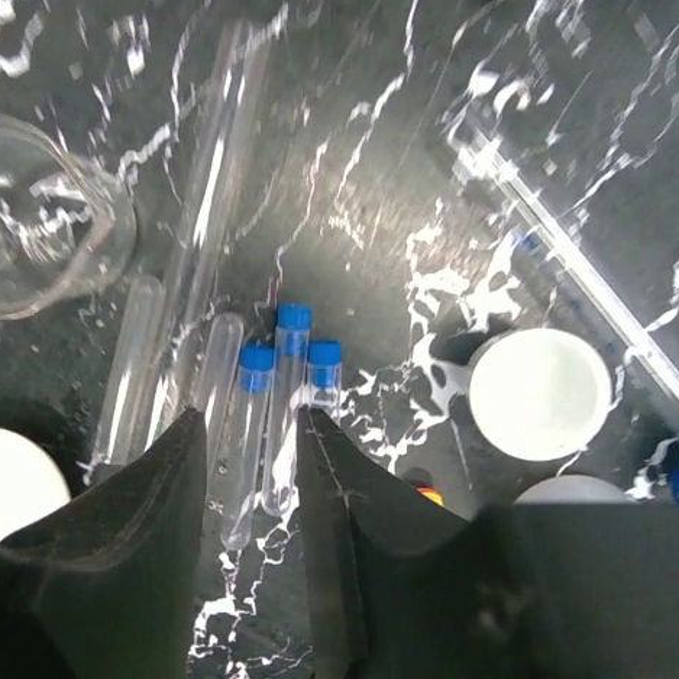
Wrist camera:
How distant is the blue cap at pixel (291, 313) from the white bowl at pixel (537, 382) in mm? Digits only.
90
Work out how far the blue cap at pixel (291, 313) is from the camera's viewpoint. [mm] Digits only.
240
Let's figure out how wide the white bowl at pixel (537, 382) is. [mm] Digits only.
47
